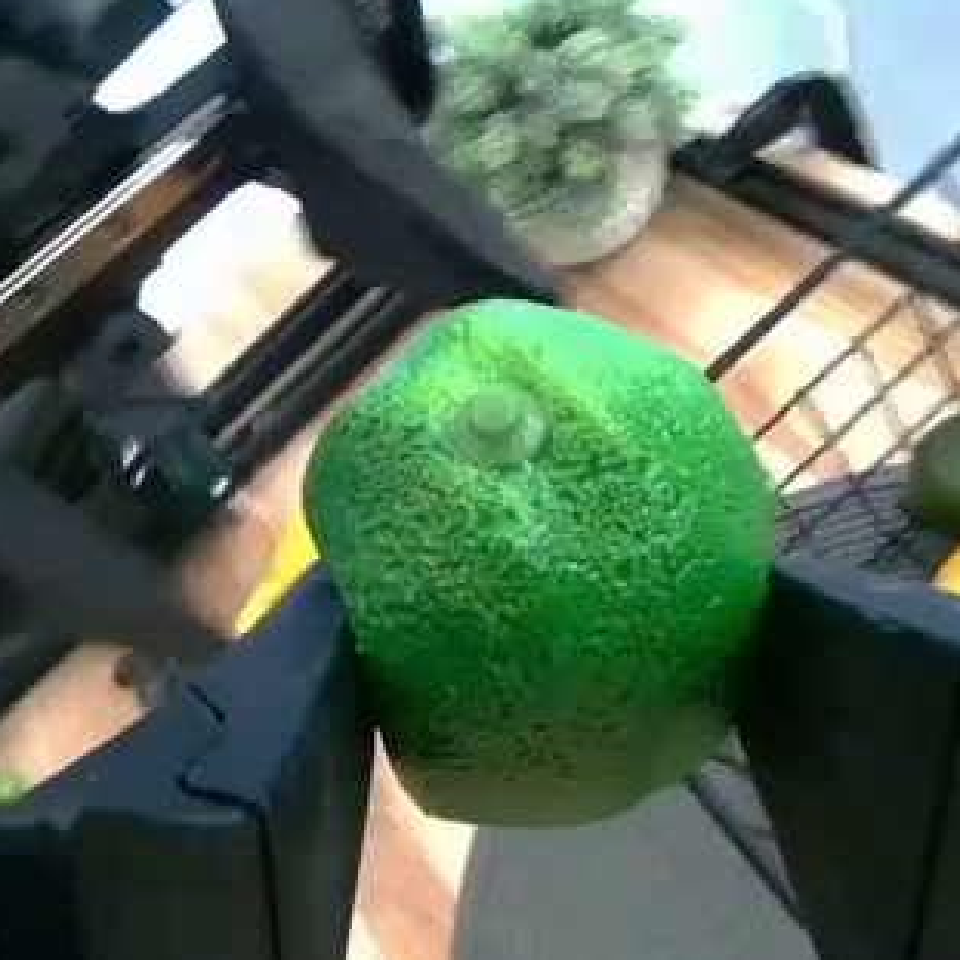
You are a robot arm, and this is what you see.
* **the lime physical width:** 40 millimeters
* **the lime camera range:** 82 millimeters
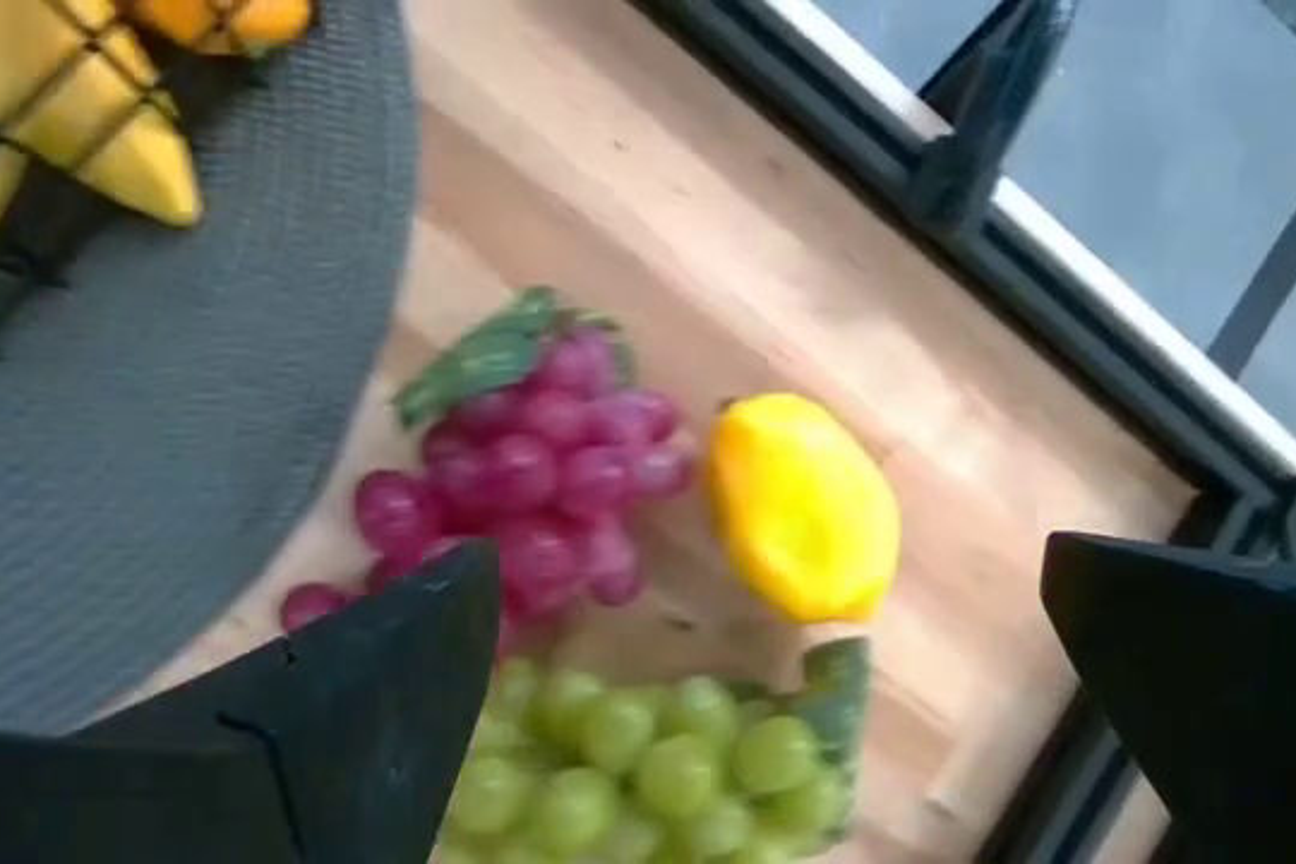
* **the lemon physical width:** 54 millimeters
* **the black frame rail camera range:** 257 millimeters
